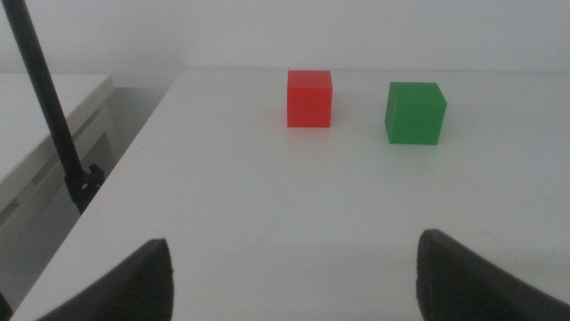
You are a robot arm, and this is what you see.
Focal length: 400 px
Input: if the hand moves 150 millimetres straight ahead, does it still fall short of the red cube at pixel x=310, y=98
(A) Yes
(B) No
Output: (A) Yes
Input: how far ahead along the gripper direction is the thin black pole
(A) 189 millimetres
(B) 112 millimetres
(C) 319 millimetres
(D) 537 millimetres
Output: (C) 319 millimetres
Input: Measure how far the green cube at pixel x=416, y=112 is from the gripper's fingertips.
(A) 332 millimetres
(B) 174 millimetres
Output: (A) 332 millimetres
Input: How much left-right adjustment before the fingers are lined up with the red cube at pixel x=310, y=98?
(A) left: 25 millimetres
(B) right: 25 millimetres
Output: (B) right: 25 millimetres
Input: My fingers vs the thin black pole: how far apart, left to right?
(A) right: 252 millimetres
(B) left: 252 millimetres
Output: (B) left: 252 millimetres
